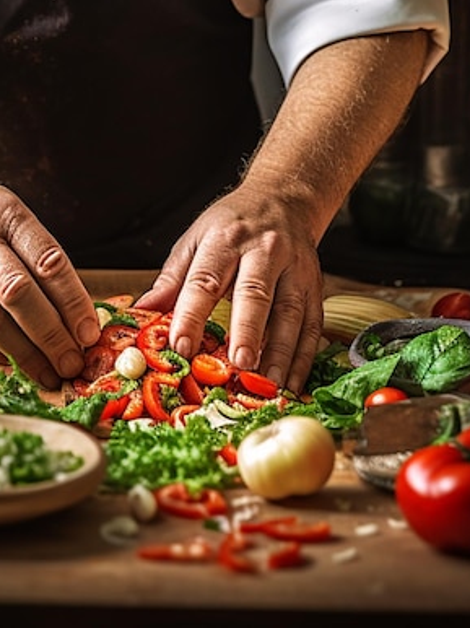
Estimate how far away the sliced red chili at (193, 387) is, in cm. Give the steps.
Edges: (183, 377), (200, 405)
Physical span ≈ 4.5 cm
Span in the image = sqrt((200 - 183)^2 + (405 - 377)^2) = 33 px
Focal length ≈ 1520 px
Distance from the camera = focal length * physical span / span in the image = 1520 * 4.5 / 33 = 207.3 cm
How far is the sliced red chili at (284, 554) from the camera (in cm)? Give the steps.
Edges: (267, 558), (306, 559)
Physical span ≈ 4.0 cm
Span in the image = sqrt((306 - 267)^2 + (559 - 558)^2) = 39 px
Distance from the camera = focal length * physical span / span in the image = 1520 * 4.0 / 39 = 155.9 cm
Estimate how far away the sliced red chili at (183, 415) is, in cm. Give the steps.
Edges: (194, 404), (173, 427)
Physical span ≈ 4.1 cm
Span in the image = sqrt((194 - 173)^2 + (427 - 404)^2) = 31 px
Distance from the camera = focal length * physical span / span in the image = 1520 * 4.1 / 31 = 201.0 cm
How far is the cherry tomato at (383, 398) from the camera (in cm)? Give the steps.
Edges: (363, 403), (407, 395)
Physical span ≈ 5.8 cm
Span in the image = sqrt((407 - 363)^2 + (403 - 395)^2) = 45 px
Distance from the camera = focal length * physical span / span in the image = 1520 * 5.8 / 45 = 195.9 cm
